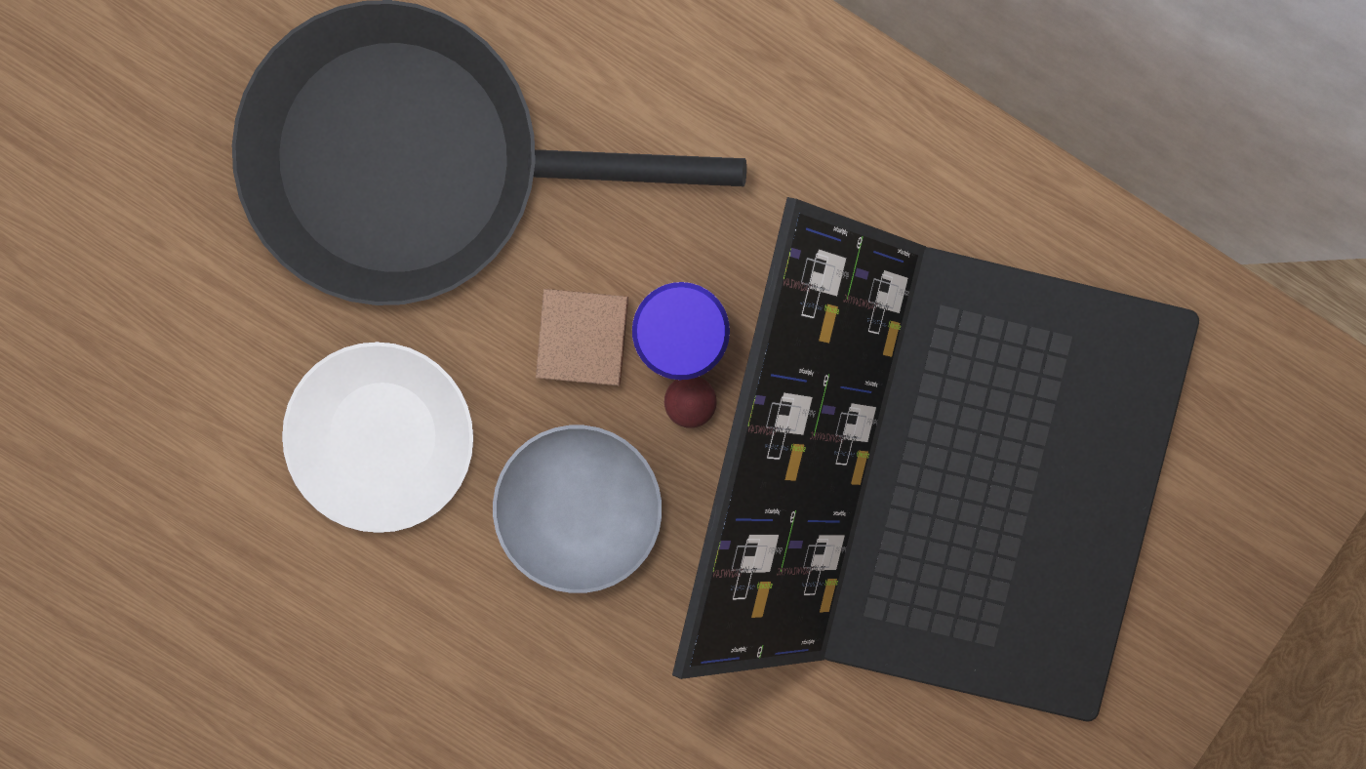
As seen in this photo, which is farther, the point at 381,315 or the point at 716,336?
the point at 381,315

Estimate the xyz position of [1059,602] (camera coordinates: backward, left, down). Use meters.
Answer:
(-1.299, -0.310, 0.180)

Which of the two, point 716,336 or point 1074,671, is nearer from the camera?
point 716,336

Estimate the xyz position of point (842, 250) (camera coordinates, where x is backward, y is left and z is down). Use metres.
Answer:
(-1.173, -0.119, -0.100)

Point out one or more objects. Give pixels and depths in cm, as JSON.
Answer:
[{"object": "laptop", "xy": [936, 470], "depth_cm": 129.3}, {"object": "ball", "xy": [690, 402], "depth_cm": 125.9}]

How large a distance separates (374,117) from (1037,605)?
26.57 inches

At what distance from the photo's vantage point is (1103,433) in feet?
4.236

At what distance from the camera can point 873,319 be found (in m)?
1.237

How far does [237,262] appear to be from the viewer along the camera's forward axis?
1297 millimetres

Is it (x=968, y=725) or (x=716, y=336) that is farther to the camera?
(x=968, y=725)

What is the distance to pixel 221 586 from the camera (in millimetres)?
1312

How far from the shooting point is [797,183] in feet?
4.238

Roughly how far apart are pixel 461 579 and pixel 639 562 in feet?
0.510

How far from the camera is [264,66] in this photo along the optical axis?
124.5cm

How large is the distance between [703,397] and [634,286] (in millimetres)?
113

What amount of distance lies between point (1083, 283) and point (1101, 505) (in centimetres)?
18.2

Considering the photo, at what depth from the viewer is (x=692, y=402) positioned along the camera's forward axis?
1259mm

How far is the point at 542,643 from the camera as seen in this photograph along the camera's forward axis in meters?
1.314
